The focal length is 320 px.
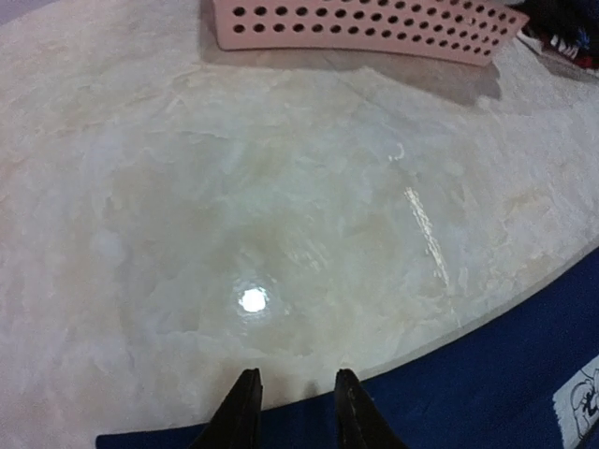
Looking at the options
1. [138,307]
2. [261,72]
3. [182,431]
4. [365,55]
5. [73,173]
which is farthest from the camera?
[365,55]

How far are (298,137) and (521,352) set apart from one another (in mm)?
203

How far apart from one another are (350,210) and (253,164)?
63mm

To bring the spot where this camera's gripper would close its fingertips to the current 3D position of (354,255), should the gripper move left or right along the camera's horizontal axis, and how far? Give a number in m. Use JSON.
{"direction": "right", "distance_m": 0.031}

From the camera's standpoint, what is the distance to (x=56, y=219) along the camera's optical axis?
15.4 cm

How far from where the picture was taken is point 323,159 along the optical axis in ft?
0.63

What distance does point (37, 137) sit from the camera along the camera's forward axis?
17.2 centimetres

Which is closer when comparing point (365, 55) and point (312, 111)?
point (312, 111)

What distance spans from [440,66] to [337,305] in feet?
0.79

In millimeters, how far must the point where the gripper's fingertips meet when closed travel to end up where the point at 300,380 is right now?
56

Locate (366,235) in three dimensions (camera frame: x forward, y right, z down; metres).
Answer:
(0.177, 0.039, 0.009)

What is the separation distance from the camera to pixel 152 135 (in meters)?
0.18

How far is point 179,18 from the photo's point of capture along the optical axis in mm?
236

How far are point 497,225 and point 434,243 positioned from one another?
5.9cm

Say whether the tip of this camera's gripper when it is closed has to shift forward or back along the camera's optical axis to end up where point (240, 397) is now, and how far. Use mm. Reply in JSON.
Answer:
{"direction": "back", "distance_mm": 18}

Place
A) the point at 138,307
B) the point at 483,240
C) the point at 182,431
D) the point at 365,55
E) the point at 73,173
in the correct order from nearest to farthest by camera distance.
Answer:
1. the point at 182,431
2. the point at 138,307
3. the point at 73,173
4. the point at 483,240
5. the point at 365,55

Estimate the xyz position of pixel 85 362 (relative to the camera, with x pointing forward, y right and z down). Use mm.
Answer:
(128, -109, 74)

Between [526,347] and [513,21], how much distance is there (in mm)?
272

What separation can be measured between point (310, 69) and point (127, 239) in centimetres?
17.6

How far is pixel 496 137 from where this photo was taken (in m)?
0.23

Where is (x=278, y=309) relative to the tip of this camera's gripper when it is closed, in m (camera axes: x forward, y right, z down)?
(0.062, -0.010, -0.008)

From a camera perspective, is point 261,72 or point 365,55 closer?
point 261,72

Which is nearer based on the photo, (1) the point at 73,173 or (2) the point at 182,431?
(2) the point at 182,431

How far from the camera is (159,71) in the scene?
8.15 inches

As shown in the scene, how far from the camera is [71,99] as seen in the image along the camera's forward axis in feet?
0.62

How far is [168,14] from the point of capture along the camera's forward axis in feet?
0.78

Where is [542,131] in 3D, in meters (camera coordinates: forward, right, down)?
(0.250, 0.250, -0.090)
